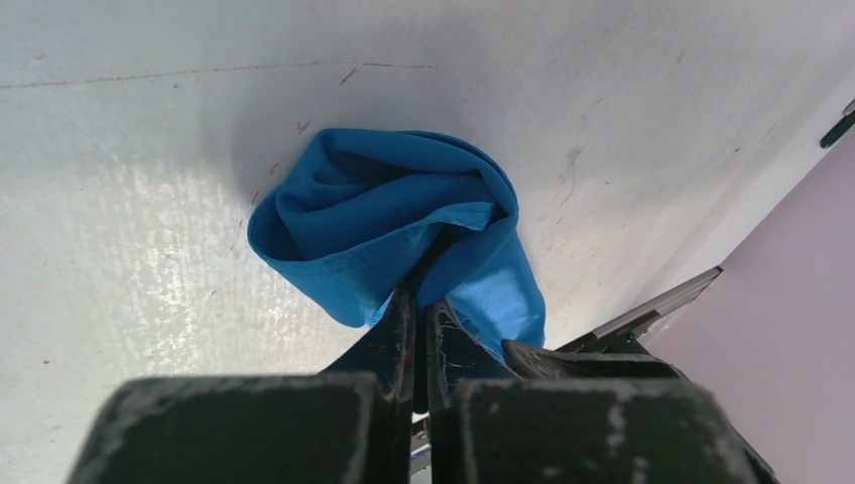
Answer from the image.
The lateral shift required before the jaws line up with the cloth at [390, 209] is 0.4 inches to the left.
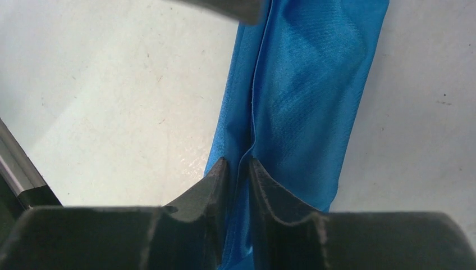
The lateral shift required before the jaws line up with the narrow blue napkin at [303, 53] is 1.5 inches to the right.
